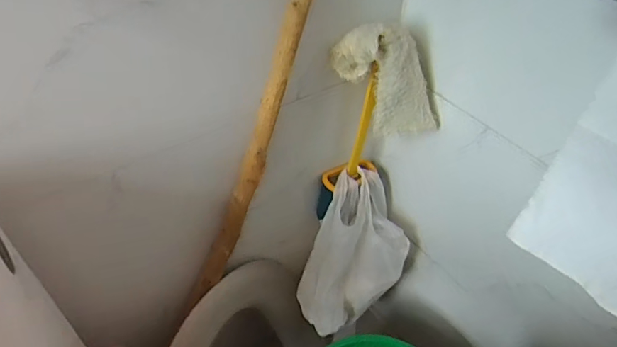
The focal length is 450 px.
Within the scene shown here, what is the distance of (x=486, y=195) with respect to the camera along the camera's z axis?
65.5 cm

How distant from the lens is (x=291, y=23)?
19.03 inches

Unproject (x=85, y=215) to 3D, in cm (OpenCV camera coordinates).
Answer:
(-24.9, 4.7, 50.3)

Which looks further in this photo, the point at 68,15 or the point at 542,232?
the point at 542,232

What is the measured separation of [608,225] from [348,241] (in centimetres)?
40.8

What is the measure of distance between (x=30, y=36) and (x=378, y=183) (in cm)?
55.1

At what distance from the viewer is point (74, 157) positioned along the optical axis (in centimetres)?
45.2

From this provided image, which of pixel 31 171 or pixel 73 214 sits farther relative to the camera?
pixel 73 214

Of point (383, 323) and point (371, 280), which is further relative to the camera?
point (383, 323)

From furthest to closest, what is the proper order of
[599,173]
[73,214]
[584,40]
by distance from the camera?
[73,214] > [584,40] > [599,173]

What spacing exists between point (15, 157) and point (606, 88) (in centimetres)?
51.1

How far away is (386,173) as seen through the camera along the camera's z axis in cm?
80.9

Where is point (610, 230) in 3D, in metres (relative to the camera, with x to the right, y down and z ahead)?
(0.256, 0.048, 0.381)

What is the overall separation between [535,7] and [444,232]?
393mm

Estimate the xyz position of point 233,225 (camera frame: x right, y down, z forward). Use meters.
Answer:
(-0.106, 0.074, 0.638)

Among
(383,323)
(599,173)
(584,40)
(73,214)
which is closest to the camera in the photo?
(599,173)

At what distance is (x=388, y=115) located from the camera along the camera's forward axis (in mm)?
610

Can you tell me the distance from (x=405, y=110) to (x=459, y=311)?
0.40m

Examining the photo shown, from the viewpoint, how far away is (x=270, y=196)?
0.80m

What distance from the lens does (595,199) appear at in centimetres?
38.2

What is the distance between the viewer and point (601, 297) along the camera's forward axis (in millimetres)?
403

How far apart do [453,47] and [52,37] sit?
0.51 metres

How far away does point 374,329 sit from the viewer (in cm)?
105.0
